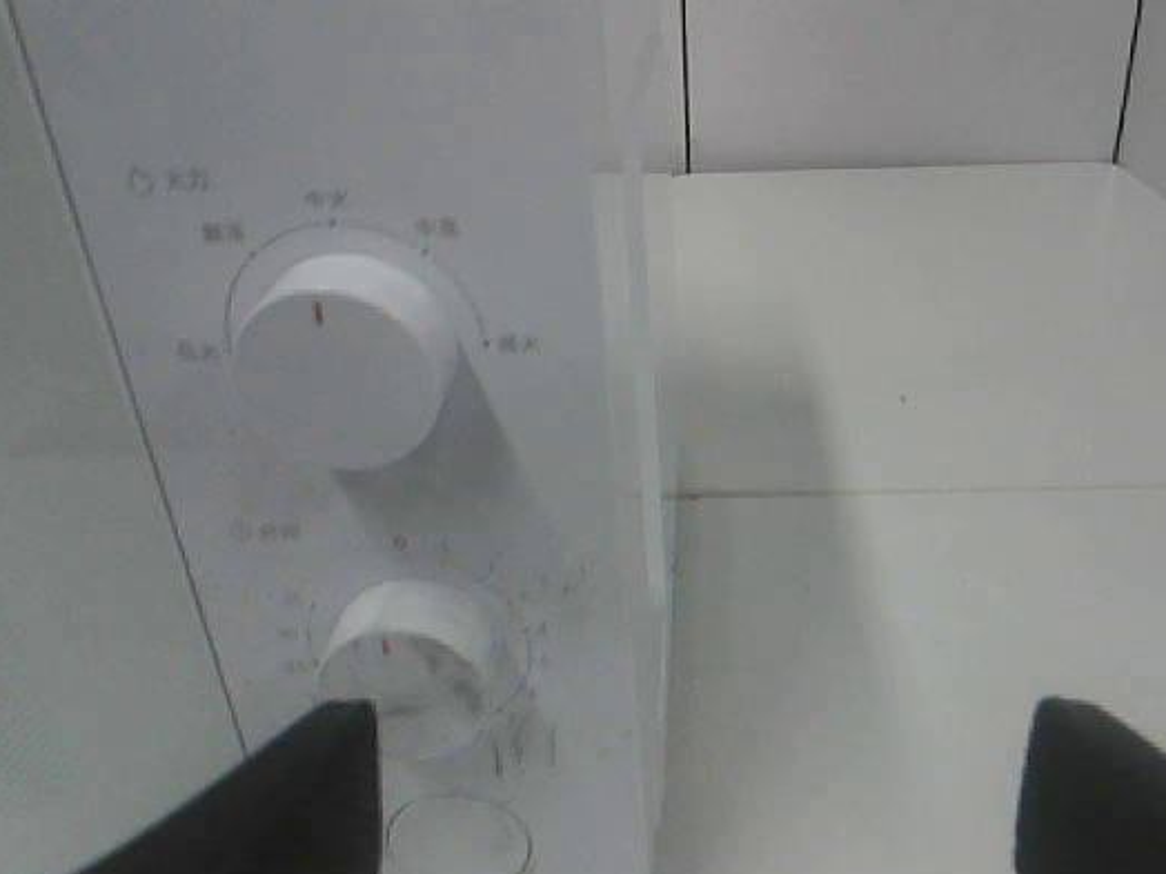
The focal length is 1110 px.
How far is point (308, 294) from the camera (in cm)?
19.1
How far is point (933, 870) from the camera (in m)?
0.33
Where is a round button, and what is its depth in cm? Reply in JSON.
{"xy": [459, 843], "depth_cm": 28.0}
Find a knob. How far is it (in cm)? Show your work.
Location: (350, 350)
Edge pixels: (302, 461), (381, 258)
Size in pixels = sqrt((381 - 302)^2 + (461 - 258)^2) = 218 px
Physical size ≈ 4.0 cm
Depth = focal length * physical size / size in pixels = 1110 * 4.0 / 218 = 20.4 cm
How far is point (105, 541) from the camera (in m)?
0.24
